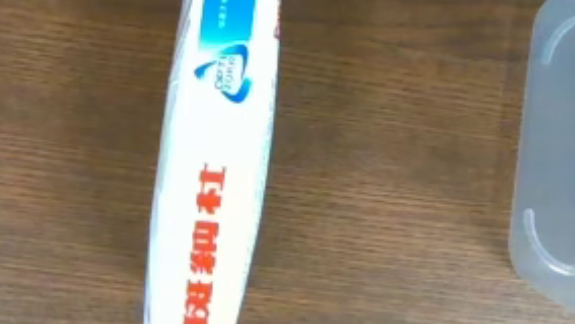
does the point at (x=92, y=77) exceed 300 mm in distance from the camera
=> No.
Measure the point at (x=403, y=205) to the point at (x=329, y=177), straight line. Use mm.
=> 30
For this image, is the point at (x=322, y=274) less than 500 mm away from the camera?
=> Yes.
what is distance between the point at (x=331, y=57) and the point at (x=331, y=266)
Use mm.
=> 76
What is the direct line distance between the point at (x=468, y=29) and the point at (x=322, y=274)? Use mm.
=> 105
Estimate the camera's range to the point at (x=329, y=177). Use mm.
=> 240
